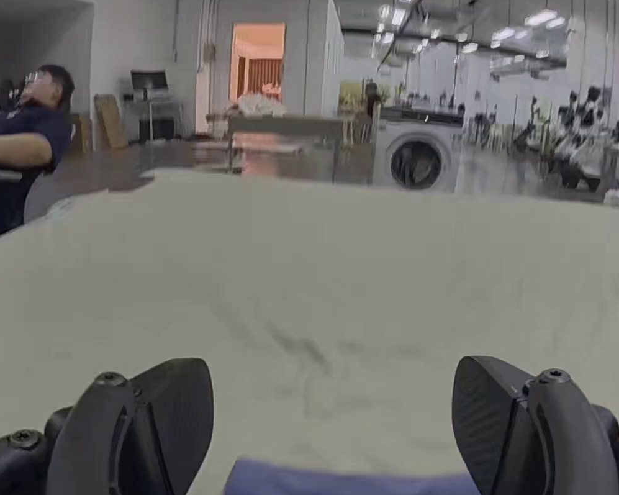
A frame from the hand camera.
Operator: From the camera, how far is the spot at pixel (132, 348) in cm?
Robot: Looks like 39 centimetres.
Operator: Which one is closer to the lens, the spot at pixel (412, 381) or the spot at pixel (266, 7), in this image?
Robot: It's the spot at pixel (412, 381).
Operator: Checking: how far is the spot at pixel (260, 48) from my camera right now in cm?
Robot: Roughly 645 centimetres.
